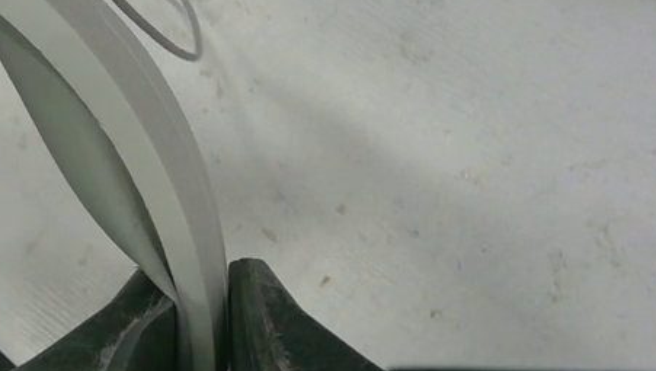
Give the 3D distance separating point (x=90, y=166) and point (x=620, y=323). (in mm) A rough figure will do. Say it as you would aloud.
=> Three hundred thirty-three millimetres
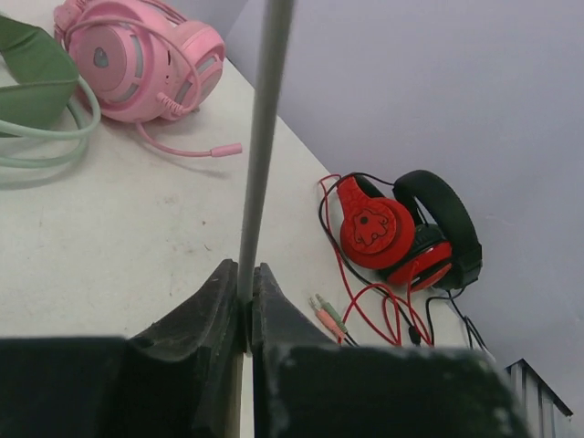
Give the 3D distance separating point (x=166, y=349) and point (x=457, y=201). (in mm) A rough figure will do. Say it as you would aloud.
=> Four hundred sixty-seven millimetres
